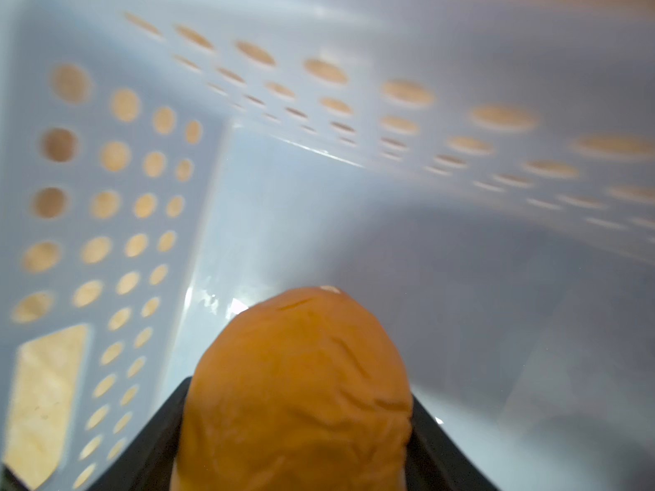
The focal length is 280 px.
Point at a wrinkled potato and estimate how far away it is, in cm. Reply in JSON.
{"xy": [295, 390], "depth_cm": 6.9}
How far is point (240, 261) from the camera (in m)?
0.130
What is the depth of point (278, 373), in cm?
7.1
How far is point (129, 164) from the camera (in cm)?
9.2
